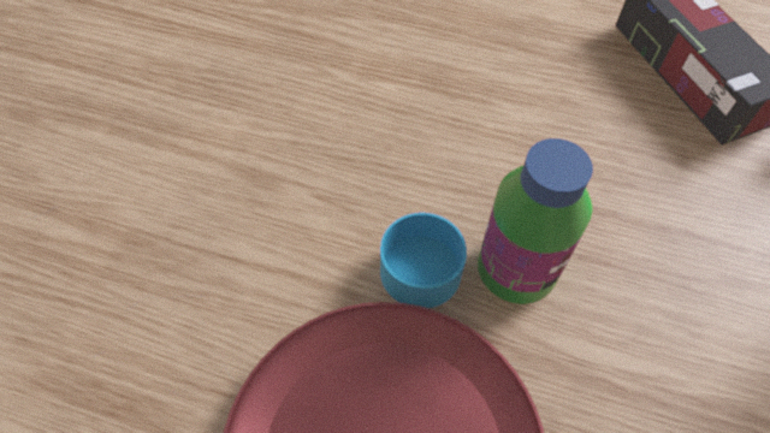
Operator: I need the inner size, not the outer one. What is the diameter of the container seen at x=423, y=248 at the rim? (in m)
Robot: Approx. 0.04 m.
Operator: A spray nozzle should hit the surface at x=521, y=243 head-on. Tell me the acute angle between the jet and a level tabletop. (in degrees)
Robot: Approx. 1 degree.
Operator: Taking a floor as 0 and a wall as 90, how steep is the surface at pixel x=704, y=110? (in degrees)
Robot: Approx. 90 degrees.
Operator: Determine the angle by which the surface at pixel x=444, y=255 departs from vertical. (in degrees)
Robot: Approx. 89 degrees.
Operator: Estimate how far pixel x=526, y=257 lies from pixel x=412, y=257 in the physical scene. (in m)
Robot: Approx. 0.08 m.
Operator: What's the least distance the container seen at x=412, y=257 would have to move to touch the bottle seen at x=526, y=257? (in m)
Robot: Approx. 0.01 m.
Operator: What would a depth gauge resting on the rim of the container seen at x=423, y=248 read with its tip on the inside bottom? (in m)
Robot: Approx. 0.02 m.
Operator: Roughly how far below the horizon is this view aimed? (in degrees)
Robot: Approx. 58 degrees.
